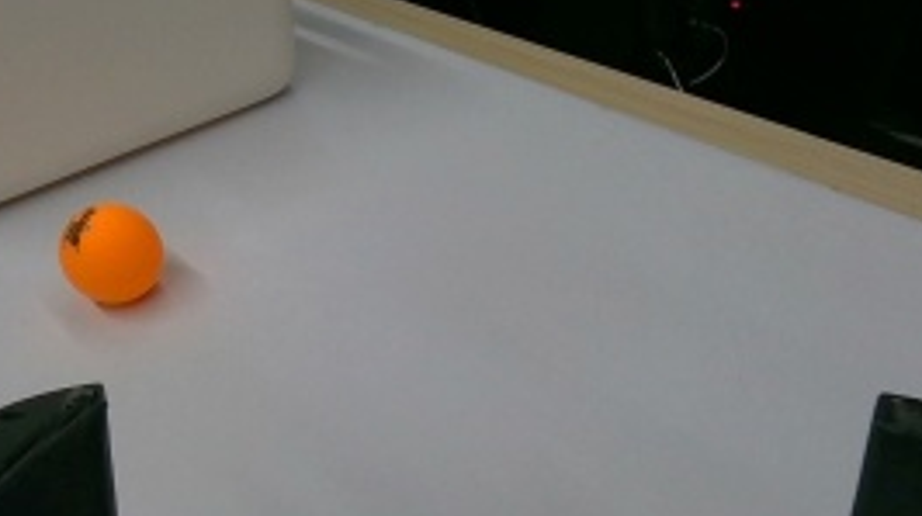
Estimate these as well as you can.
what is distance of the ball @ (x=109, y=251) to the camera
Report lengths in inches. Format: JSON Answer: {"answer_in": 11.5}
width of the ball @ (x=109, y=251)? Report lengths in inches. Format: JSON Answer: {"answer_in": 1.5}
